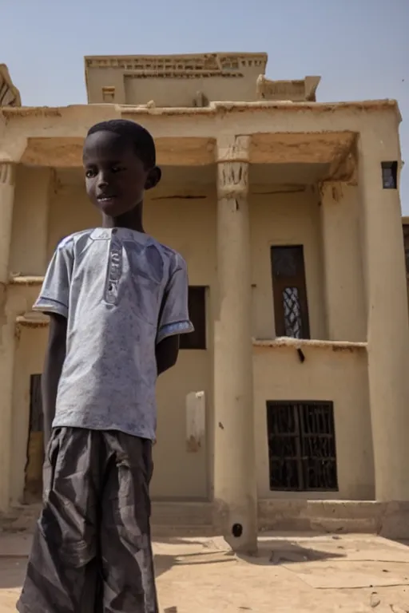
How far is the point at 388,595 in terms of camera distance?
624 centimetres

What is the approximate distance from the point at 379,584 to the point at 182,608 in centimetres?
229

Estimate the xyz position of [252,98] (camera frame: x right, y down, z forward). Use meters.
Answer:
(1.14, -5.00, 15.20)

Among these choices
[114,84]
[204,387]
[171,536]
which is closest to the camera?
[171,536]

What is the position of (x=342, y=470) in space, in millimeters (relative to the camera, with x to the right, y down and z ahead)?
(2503, 2982, 11484)

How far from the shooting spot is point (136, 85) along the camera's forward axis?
15.5 meters

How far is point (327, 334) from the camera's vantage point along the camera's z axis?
12727 millimetres

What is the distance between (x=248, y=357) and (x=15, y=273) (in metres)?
4.81

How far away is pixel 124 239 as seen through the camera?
2662 millimetres

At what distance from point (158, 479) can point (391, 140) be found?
785 cm

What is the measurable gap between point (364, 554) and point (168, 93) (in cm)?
1123

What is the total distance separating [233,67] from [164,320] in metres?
14.2

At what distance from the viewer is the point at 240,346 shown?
9.95 meters

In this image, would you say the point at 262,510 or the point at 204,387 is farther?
the point at 204,387

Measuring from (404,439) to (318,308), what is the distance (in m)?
3.69

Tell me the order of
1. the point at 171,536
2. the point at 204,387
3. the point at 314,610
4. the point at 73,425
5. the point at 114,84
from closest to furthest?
the point at 73,425, the point at 314,610, the point at 171,536, the point at 204,387, the point at 114,84

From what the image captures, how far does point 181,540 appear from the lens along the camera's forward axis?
32.0 ft

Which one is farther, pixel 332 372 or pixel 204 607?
pixel 332 372

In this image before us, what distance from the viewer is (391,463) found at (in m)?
10.3

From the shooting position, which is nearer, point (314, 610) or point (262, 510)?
point (314, 610)

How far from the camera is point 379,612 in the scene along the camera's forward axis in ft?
18.4

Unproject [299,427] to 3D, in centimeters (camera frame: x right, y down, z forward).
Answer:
(176, 225, 1174)

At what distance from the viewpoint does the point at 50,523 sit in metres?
2.21
